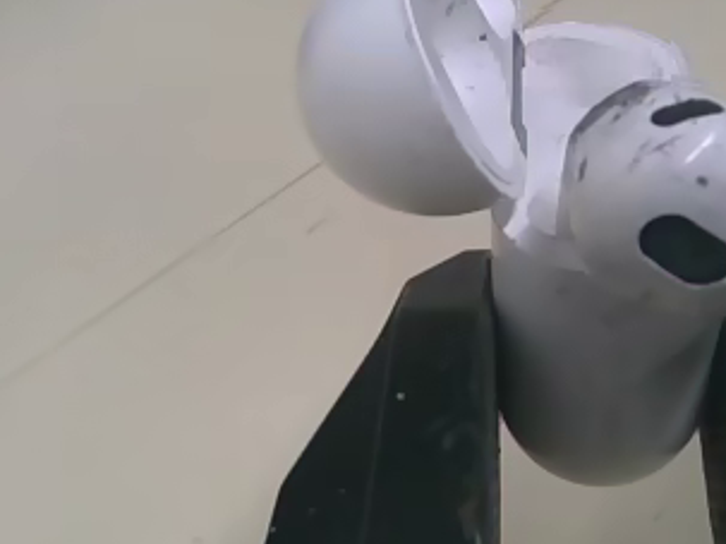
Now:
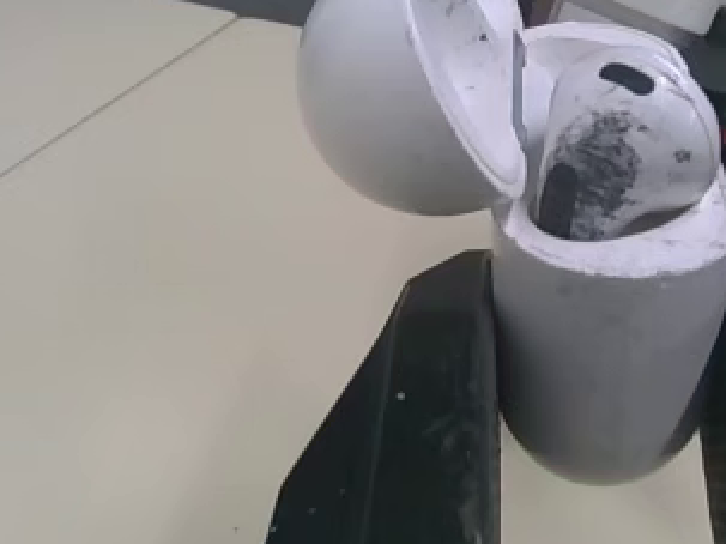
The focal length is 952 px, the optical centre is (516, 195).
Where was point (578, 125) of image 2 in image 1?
moved
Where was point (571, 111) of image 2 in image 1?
moved
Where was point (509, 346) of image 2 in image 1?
on the gripper
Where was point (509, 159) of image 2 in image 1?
moved
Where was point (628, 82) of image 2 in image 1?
moved
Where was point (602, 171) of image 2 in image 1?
moved
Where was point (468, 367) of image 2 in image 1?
on the gripper
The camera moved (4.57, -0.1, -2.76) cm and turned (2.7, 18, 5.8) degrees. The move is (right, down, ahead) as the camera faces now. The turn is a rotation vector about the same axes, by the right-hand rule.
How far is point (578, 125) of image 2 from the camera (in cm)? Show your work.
Same point in image 1: it moved, so can't triangulate
Depth: about 7.3 cm
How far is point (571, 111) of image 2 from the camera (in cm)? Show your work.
Same point in image 1: it moved, so can't triangulate
Depth: about 7.4 cm
